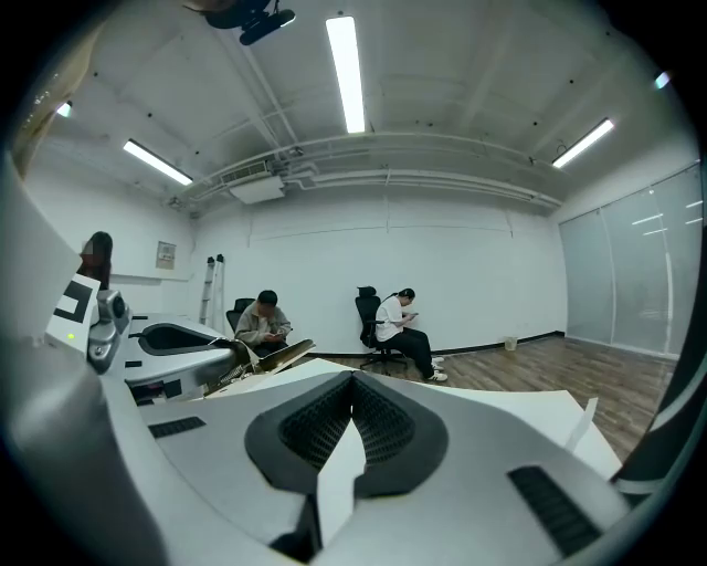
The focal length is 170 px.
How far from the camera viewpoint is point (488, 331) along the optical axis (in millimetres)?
2387

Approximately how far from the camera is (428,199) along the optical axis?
2.560 m

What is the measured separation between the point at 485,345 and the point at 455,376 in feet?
3.770

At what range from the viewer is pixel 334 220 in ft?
8.594

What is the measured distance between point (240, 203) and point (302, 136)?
178.1 centimetres

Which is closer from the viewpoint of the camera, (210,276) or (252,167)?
(252,167)

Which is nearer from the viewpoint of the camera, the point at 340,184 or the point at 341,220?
the point at 340,184

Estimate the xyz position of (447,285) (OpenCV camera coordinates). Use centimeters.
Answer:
(149.4, -2.6, 247.6)

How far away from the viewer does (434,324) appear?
2472 millimetres

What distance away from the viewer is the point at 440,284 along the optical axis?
97.88 inches

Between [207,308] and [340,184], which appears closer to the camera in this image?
[340,184]

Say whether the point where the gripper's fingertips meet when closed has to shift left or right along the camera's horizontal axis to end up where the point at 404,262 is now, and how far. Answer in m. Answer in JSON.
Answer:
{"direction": "right", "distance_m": 0.791}

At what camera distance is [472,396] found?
14.96 inches

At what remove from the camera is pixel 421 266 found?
2516mm

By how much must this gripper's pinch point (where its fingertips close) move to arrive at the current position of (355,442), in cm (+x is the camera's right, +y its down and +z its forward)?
(0.8, 29.0, 18.4)

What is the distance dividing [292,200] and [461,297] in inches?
130.88

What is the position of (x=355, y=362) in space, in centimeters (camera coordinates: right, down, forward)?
(0.7, 112.2, 238.9)

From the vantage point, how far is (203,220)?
2826 millimetres

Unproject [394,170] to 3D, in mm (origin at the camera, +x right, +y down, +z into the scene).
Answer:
(566, -1640, 2041)

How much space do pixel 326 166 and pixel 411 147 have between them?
1.387m

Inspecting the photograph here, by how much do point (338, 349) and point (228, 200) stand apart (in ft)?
11.912

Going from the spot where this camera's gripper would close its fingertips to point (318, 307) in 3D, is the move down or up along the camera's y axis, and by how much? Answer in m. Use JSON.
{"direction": "down", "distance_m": 0.269}

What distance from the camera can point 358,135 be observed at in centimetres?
158.6

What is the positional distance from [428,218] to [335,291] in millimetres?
1949

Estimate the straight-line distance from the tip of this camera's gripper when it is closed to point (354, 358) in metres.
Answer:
2.605
